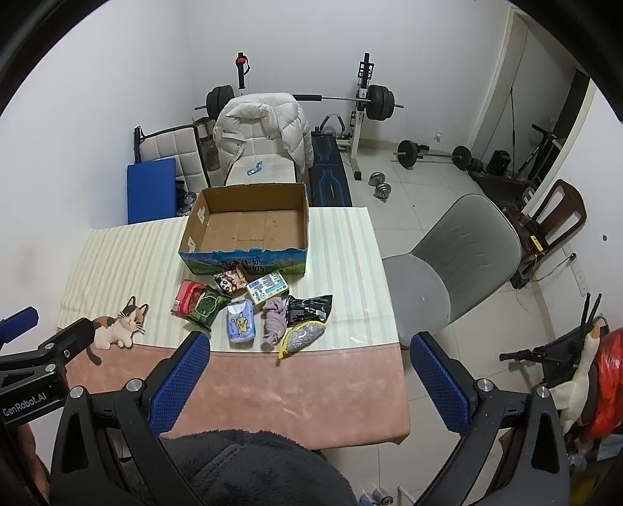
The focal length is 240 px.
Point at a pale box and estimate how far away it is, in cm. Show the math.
Location: (269, 287)
Edges: (250, 296), (284, 279)
Apparent span = sqrt((284 - 250)**2 + (296 - 279)**2) = 38 px
Real span ~ 9.5 cm
Distance = focal length * real span / apparent span = 240 * 9.5 / 38 = 60.0 cm
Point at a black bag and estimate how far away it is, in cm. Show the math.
Location: (310, 308)
Edges: (286, 311), (331, 310)
Apparent span = sqrt((331 - 286)**2 + (311 - 310)**2) = 45 px
Real span ~ 10.6 cm
Distance = focal length * real span / apparent span = 240 * 10.6 / 45 = 56.5 cm
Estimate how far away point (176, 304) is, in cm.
54.7
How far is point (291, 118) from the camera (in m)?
1.228
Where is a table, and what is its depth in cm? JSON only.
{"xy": [296, 389], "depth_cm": 48.1}
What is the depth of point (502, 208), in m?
1.711
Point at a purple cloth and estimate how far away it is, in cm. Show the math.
Location: (273, 319)
Edges: (274, 296), (274, 345)
Apparent span = 345 - 296 = 49 px
Real span ~ 11.7 cm
Distance = focal length * real span / apparent span = 240 * 11.7 / 49 = 57.3 cm
